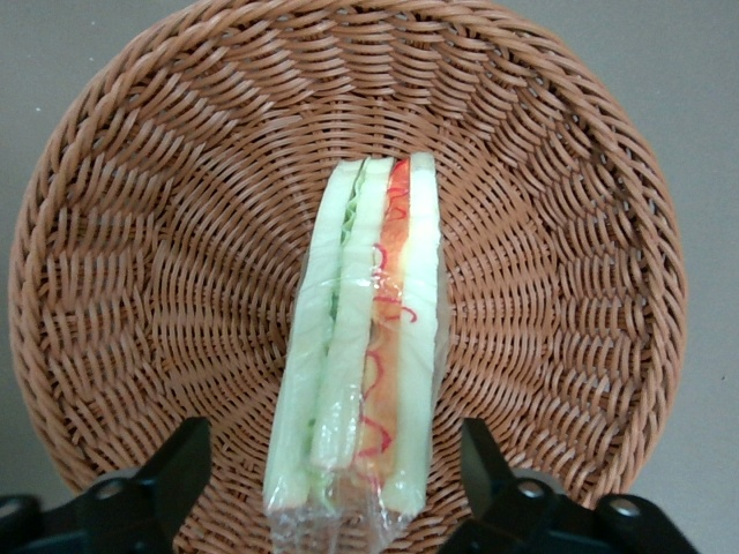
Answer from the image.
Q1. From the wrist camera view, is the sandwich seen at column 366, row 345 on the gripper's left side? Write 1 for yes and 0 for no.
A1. 0

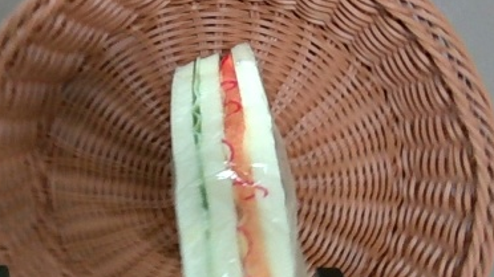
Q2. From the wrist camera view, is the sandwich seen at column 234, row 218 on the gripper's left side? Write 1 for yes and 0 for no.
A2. 0

